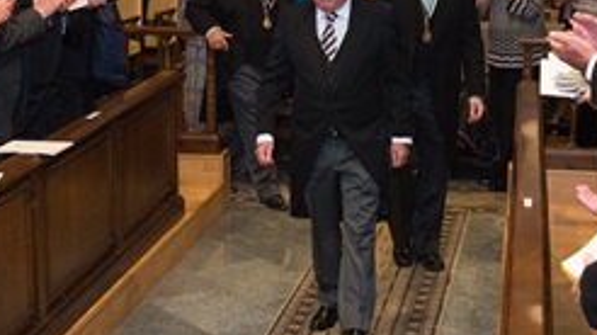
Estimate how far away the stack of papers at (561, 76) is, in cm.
534.4
